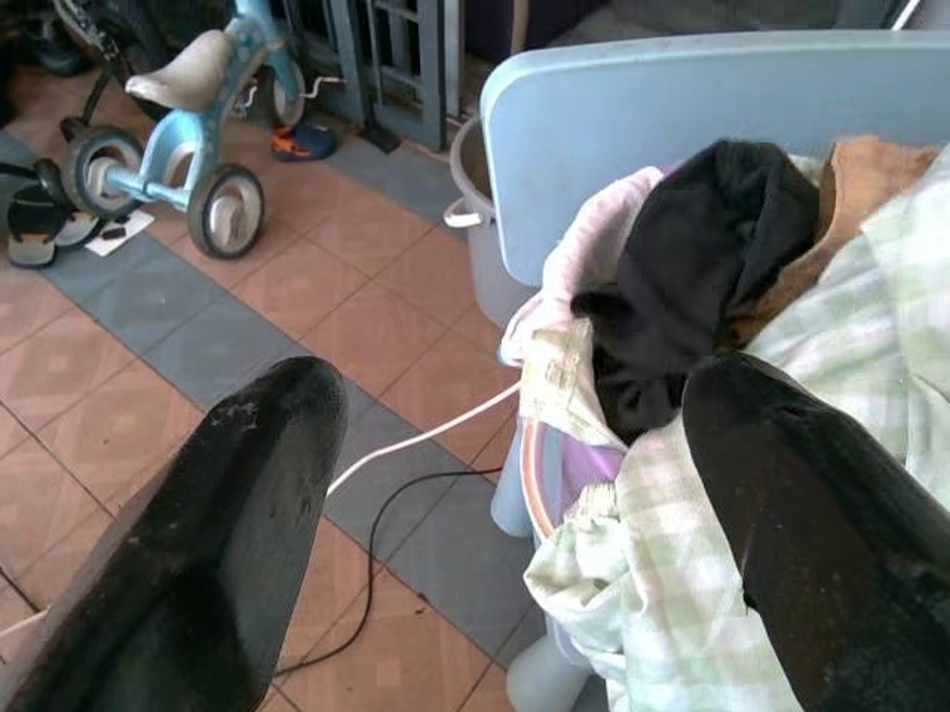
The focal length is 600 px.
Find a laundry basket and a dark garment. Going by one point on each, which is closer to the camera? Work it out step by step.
Laundry basket: pixel (472, 177), depth ≈ 87.8 cm
Dark garment: pixel (717, 230), depth ≈ 28.7 cm
Depths: 28.7 < 87.8
Closer: dark garment
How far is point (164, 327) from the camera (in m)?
1.028
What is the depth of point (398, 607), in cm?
81.2
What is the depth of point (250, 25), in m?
1.127
